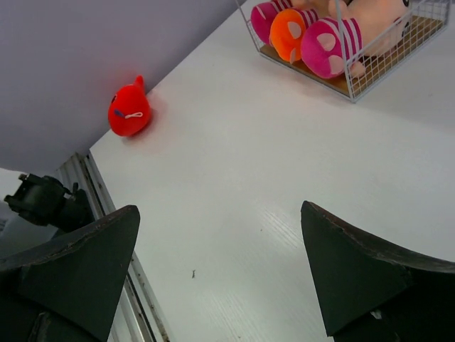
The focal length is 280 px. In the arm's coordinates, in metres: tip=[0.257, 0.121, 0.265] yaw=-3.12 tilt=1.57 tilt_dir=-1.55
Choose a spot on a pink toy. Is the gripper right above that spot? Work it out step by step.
Pink toy: at (367, 18)
Going straight down, the gripper lands at: (315, 314)
Error right in the picture ≈ 0.173 m
Error up in the picture ≈ 0.347 m
Picture right, in the arm's axes = (cos(yaw), sin(yaw)) = (cos(-3.12), sin(-3.12)) = (-1.000, -0.022)
Picture up, in the arm's axes = (-sin(yaw), cos(yaw)) = (0.022, -1.000)
Move = error right × picture right + error up × picture up = 0.173 × (-1.000, -0.022) + 0.347 × (0.022, -1.000) = (-0.165, -0.351) m
Target = tip + move = (0.257, 0.121) + (-0.165, -0.351) = (0.092, -0.230) m
Distance to move = √((-0.165)² + (-0.351)²) = 0.388 m
Lined up (within 0.02 m)? 0.388 ≥ 0.02, so no
